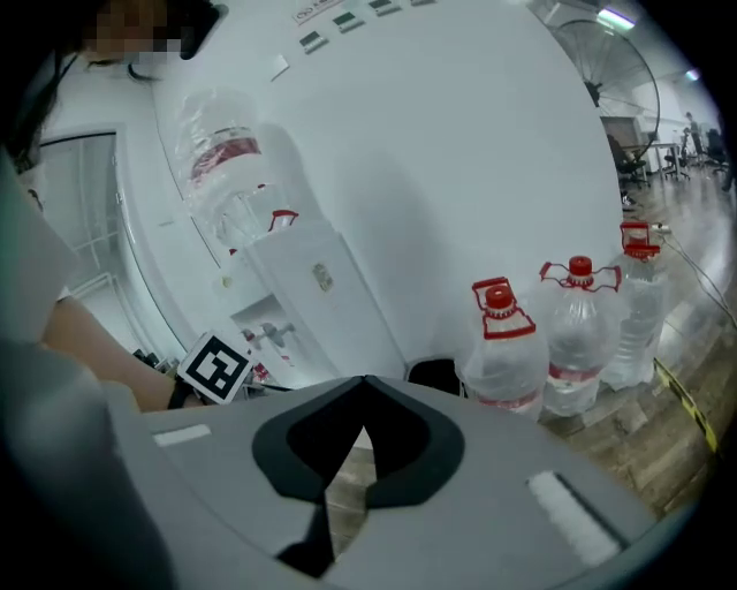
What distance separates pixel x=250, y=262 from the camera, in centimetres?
27.5 cm

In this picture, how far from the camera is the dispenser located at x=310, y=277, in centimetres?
36.1 cm

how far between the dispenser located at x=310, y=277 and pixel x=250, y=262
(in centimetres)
12.4 cm

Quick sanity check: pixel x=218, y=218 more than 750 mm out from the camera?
no

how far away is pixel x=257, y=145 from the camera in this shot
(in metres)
0.319 m

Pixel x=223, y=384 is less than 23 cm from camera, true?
yes

